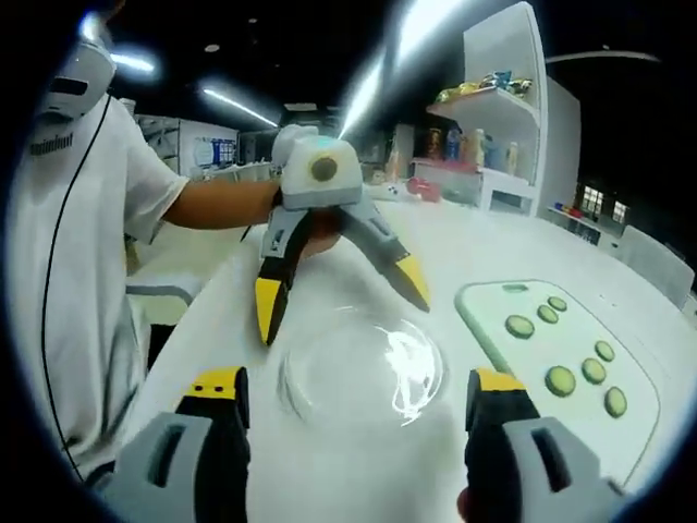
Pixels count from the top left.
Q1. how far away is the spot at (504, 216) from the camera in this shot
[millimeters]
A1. about 736 millimeters

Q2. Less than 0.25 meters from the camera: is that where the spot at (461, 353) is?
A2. yes

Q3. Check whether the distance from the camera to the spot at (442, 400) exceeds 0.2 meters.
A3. no

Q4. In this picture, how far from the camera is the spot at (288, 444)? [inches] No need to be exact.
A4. about 4 inches

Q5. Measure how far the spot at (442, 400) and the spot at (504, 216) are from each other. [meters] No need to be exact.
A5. about 0.83 meters

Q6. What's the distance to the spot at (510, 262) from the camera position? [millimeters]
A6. about 337 millimeters

